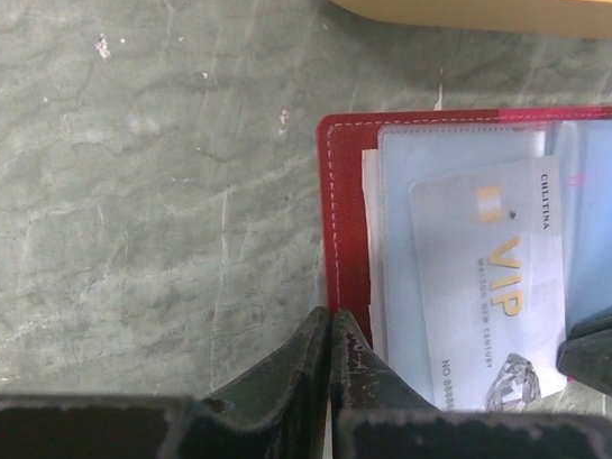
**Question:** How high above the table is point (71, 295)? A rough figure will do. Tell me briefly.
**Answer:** Its height is 0 cm.

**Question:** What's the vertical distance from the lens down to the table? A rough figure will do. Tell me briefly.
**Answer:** It's 14 cm up.

